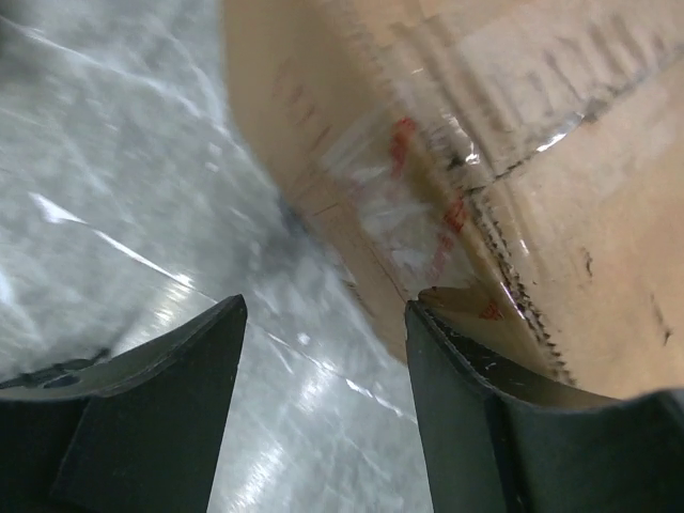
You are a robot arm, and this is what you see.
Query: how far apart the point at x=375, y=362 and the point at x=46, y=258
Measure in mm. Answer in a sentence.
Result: Measured point to point, the point at x=375, y=362 and the point at x=46, y=258 are 208 mm apart.
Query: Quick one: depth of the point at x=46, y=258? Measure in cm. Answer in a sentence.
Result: The depth of the point at x=46, y=258 is 23.4 cm.
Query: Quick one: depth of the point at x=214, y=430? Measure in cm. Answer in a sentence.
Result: Measured from the camera, the point at x=214, y=430 is 11.7 cm away.
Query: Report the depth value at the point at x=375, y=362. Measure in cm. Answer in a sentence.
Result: The camera sees the point at x=375, y=362 at a depth of 28.2 cm.
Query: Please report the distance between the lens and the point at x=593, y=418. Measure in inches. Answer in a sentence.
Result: Along the camera's viewing axis, the point at x=593, y=418 is 1.7 in out.
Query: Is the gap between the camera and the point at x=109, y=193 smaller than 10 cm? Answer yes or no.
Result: No
